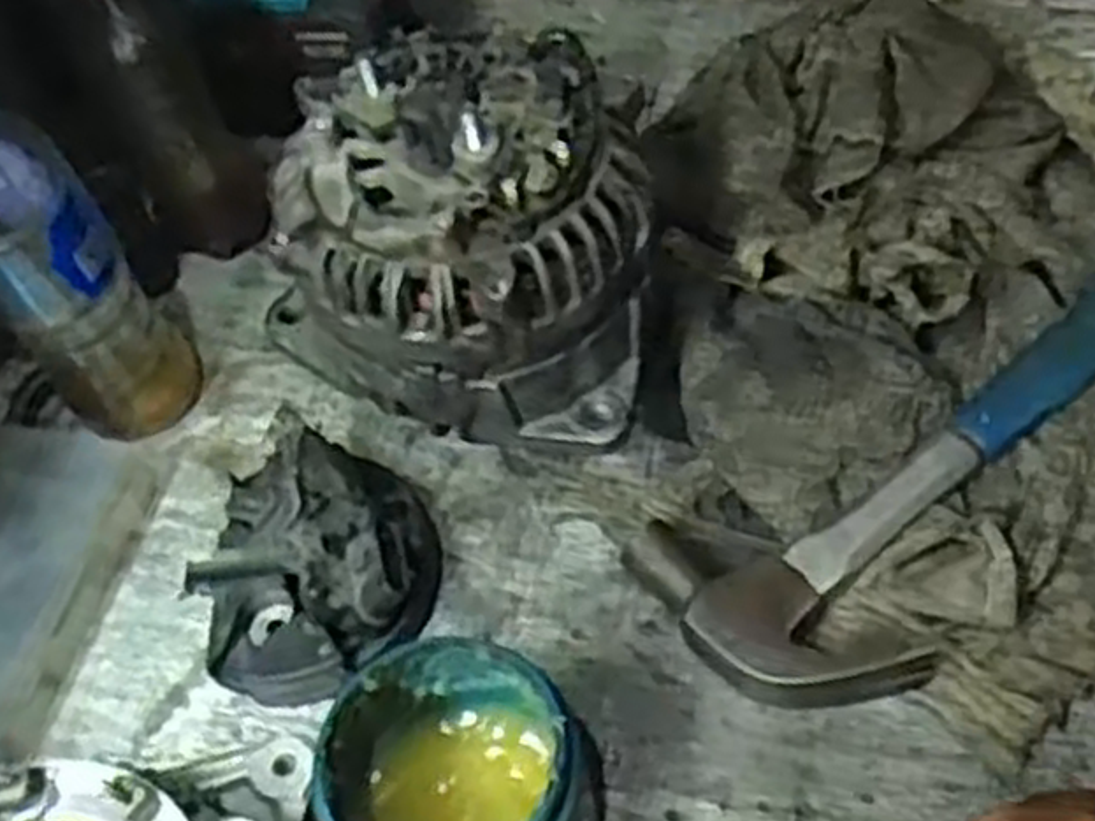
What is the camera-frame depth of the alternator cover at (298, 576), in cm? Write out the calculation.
Edges: (382, 464), (245, 696)
Physical span parallel to the image plane ≈ 11.7 cm
Apparent span = sqrt((382 - 245)^2 + (696 - 464)^2) = 269 px
Focal length ≈ 1310 px
Distance from the camera = focal length * physical span / apparent span = 1310 * 11.7 / 269 = 57.0 cm
